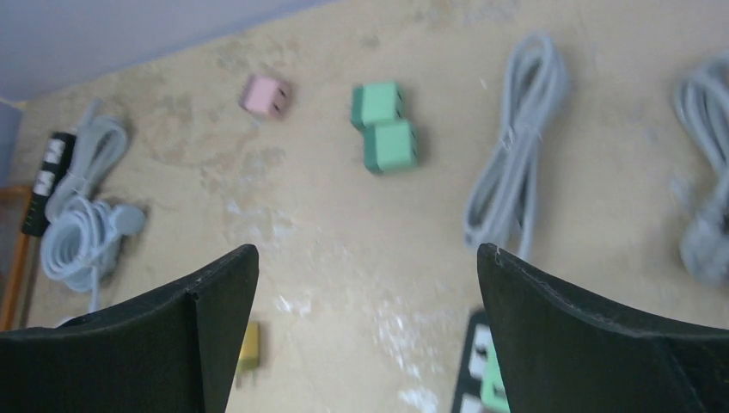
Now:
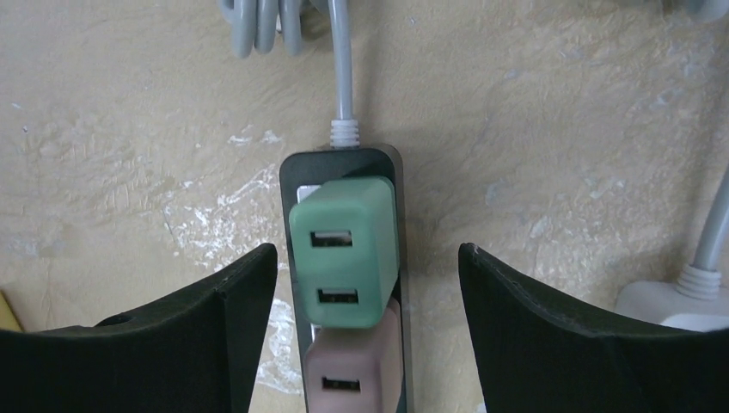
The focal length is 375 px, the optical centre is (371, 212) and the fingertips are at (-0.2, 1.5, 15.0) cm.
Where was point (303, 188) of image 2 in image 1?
[477, 325]
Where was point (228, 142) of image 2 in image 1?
[433, 284]
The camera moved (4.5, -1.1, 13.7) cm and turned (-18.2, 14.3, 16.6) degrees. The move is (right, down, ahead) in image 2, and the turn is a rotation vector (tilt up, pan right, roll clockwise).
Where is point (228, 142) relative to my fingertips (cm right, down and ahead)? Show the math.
Match in image 1: (433, 284)
Lens distortion: small
Without the rotation = (433, 284) rotated by (18.2, -14.3, -16.6) degrees = (340, 158)
Parallax in x = 340 - 228 = 112 px
Pixels from centre = 340 - 371 = -31 px
Depth = (focal length * move right - pixels from centre * move ahead) / parallax = (375 * 4.5 - (-31) * 13.7) / 112 = (1687.5 - (-424.7)) / 112 = 2112.2 / 112 = 18.9 cm
Right of the camera = (x - centre x) * depth / focal length = (228 - 371) * 18.9 / 375 = -7.2 cm
Down from the camera = (y - centre y) * depth / focal length = (142 - 212) * 18.9 / 375 = -3.5 cm
Offset = (right, down, depth) - fingertips = (-7.2, -3.5, 18.9) - (-0.2, 1.5, 15.0) = (-7.0, -5.0, 3.9) cm
Is that point where the fingertips would close? no
